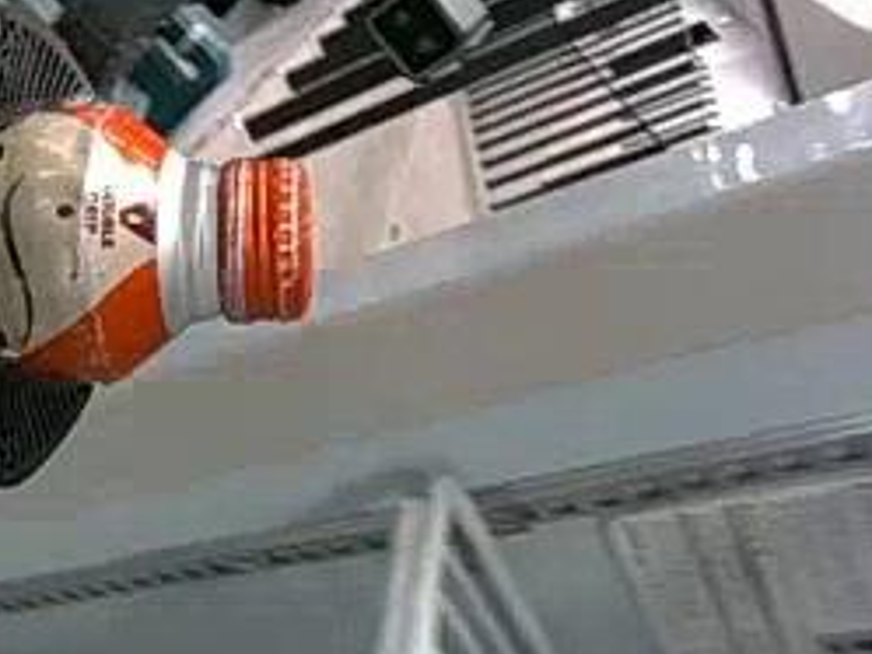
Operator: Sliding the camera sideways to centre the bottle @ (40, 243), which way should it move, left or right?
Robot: left
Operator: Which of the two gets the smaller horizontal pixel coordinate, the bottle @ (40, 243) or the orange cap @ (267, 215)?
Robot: the bottle
